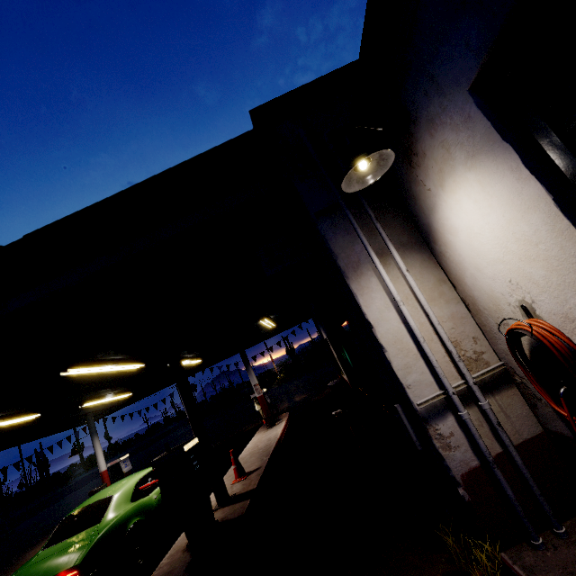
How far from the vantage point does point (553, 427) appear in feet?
7.76

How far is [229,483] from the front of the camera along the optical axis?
736cm

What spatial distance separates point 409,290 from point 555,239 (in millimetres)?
1313

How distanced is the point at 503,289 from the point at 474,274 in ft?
0.92

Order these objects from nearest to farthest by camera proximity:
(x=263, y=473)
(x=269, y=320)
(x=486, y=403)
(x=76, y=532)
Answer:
(x=486, y=403) < (x=76, y=532) < (x=263, y=473) < (x=269, y=320)

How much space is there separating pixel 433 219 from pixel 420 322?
979 millimetres

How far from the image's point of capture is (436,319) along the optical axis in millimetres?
2658

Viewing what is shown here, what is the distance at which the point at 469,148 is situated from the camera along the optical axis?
1904 mm

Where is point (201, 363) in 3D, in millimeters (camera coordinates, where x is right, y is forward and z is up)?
(-4705, 15602, -4071)

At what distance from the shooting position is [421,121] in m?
2.21

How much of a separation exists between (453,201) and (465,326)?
121 cm

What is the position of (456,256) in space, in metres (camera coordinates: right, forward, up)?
(1.50, 2.55, 0.28)

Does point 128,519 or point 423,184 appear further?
point 128,519

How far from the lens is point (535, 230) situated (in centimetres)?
172

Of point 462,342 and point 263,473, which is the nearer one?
point 462,342

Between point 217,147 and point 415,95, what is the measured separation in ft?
7.04

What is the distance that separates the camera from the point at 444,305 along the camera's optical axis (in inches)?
110

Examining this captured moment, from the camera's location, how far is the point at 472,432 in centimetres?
244

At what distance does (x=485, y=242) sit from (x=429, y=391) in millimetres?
1400

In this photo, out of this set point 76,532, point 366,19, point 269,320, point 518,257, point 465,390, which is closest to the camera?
point 518,257

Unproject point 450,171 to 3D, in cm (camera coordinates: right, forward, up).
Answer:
(122, 216, 87)

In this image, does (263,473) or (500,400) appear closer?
(500,400)

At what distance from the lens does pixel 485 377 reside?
8.46 feet
